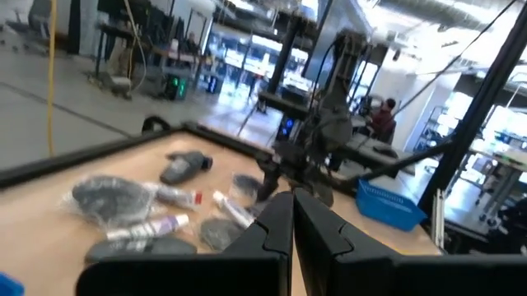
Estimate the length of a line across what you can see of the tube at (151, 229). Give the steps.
Physical size ≈ 10.8 cm
Endpoints: (110, 240), (189, 219)
Size in pixels = √((189 - 110)² + (240 - 219)²) = 82 px
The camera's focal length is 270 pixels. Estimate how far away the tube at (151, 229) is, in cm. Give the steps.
Depth = focal length × physical size / size in pixels = 270 × 10.8 / 82 = 35.6 cm
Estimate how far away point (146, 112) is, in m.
3.79
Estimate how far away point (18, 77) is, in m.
3.41
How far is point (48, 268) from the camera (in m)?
0.27
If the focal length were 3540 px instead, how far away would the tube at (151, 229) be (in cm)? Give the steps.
Depth = focal length × physical size / size in pixels = 3540 × 10.8 / 82 = 466.2 cm
